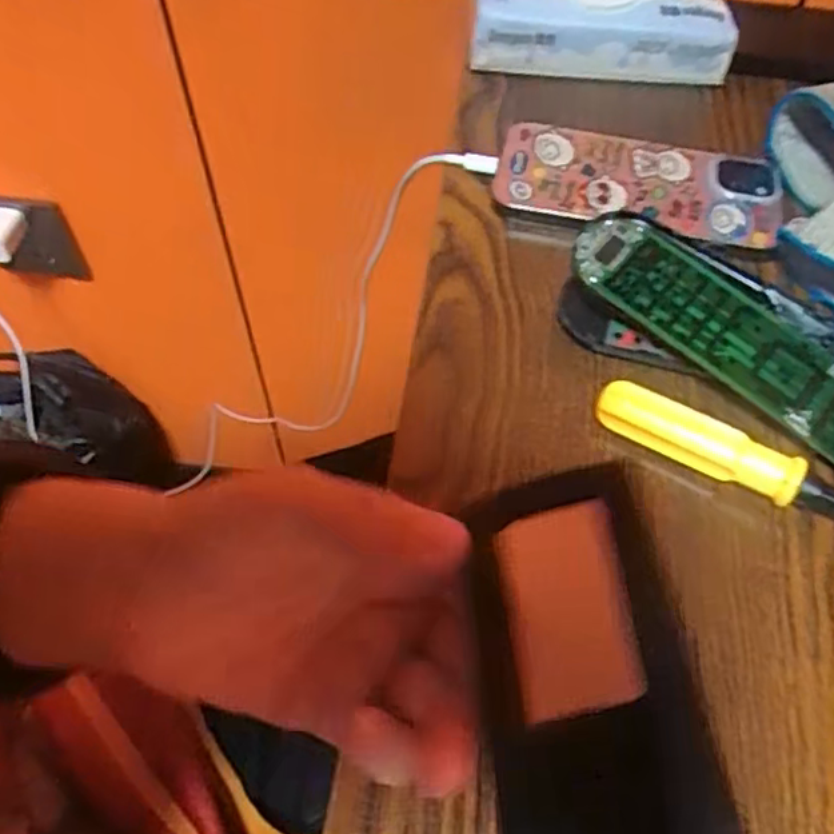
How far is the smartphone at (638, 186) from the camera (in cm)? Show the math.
Edges: (496, 165), (783, 212)
Physical span across the line of sight ≈ 14.7 cm
Span in pixels = sqrt((783 - 496)^2 + (212 - 165)^2) = 291 px
Focal length ≈ 770 px
Depth = focal length * physical span / span in pixels = 770 * 14.7 / 291 = 38.9 cm
